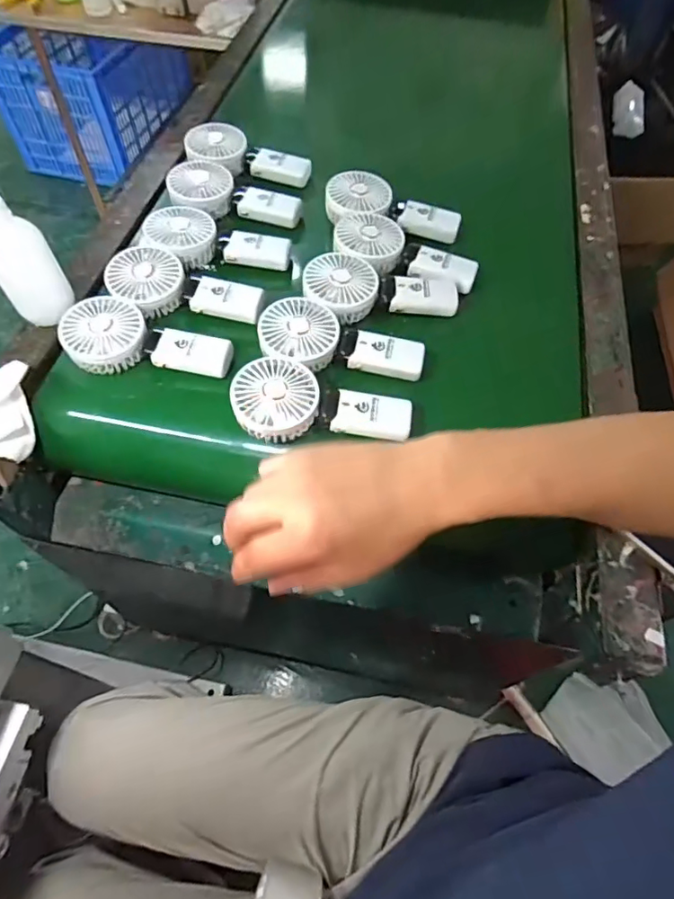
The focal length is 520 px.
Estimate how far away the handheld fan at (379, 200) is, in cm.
70.7
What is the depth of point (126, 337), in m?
0.57
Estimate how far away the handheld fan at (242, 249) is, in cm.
67.9
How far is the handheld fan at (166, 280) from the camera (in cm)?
62.6
